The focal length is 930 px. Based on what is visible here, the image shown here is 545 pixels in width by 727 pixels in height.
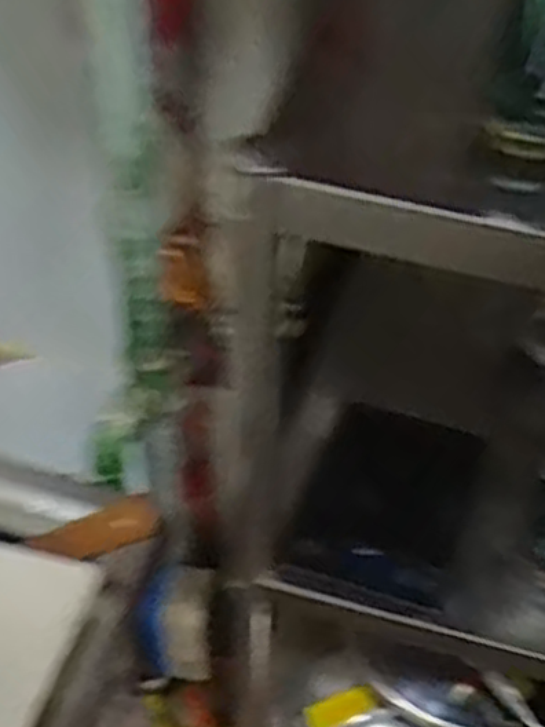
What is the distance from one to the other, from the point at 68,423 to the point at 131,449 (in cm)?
21.9

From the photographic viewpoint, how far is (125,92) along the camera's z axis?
0.765 meters

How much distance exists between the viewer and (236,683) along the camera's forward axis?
112.3 cm

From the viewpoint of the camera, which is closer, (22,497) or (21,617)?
(21,617)

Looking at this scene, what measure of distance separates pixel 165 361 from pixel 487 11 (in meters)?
0.534

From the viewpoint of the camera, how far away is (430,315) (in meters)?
1.108

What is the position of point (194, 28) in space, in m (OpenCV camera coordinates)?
(-0.073, -0.308, 0.934)

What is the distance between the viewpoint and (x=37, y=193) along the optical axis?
124.3cm

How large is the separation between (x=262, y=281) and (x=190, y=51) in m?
0.342

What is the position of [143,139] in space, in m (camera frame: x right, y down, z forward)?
(-0.104, -0.178, 0.795)

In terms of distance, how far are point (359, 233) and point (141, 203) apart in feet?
1.001

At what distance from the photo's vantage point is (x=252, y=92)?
961mm

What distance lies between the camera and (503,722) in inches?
42.68

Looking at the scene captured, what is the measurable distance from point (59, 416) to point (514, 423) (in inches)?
23.51

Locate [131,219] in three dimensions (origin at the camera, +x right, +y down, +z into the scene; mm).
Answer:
(-124, -123, 848)

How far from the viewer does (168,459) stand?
107.4 cm

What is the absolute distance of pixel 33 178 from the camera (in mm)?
1228

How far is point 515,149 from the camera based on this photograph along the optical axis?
59.4 cm

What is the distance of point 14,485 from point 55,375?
1.176 feet
